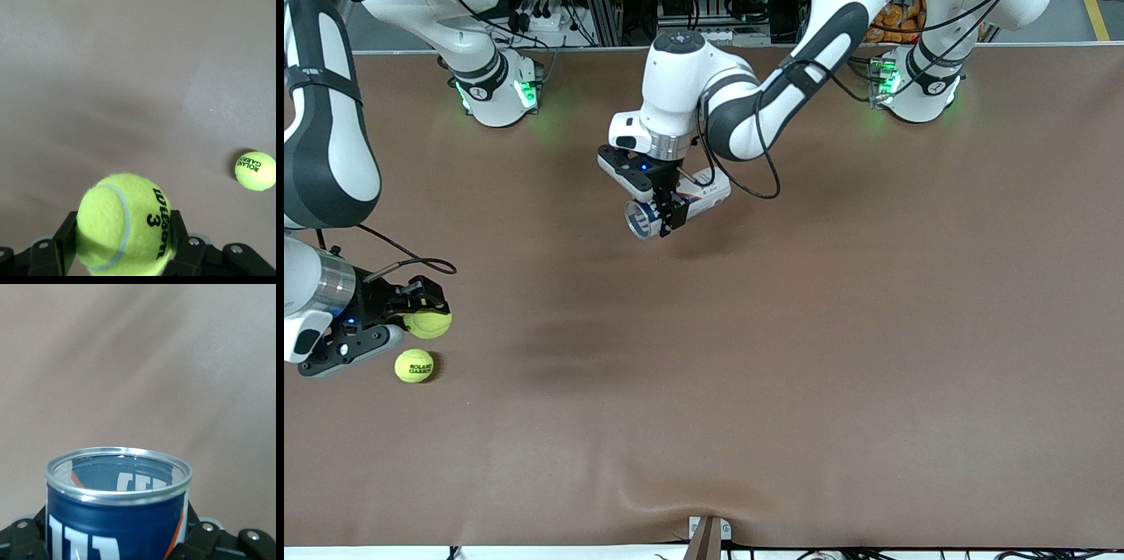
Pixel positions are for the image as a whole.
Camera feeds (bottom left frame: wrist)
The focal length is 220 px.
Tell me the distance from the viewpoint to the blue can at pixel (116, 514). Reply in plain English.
I'd estimate 8.9 centimeters.
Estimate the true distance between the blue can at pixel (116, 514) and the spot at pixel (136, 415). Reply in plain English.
Approximately 26.2 centimeters.
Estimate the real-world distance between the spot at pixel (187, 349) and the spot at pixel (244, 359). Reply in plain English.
Estimated: 9.0 centimeters.
